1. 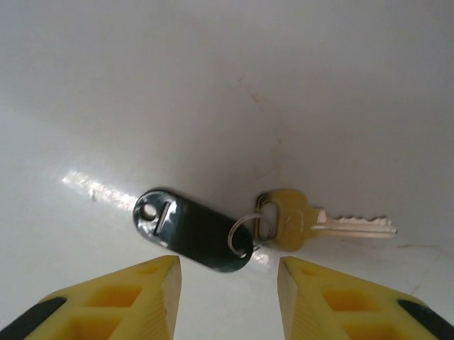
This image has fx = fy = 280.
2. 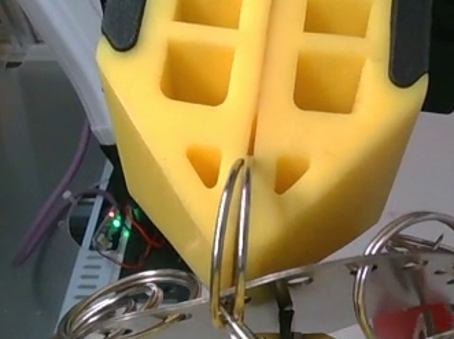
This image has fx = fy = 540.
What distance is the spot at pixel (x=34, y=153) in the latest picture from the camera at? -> 656 millimeters
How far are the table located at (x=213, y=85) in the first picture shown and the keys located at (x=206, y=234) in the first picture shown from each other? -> 55 millimeters
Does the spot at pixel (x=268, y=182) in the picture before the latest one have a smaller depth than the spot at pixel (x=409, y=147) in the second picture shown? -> yes
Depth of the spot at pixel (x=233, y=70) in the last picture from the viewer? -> 79 millimeters
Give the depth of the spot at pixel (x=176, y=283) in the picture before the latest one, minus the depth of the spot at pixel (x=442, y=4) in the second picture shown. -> -34 millimeters
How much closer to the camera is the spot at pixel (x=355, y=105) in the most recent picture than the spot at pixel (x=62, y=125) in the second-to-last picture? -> 26 millimeters
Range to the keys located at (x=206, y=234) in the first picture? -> 107 millimeters
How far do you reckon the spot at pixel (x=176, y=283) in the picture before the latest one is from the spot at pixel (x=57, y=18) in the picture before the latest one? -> 98 millimeters
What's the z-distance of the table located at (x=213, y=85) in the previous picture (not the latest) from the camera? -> 96 millimeters
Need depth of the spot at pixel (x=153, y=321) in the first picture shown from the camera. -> 65 millimeters
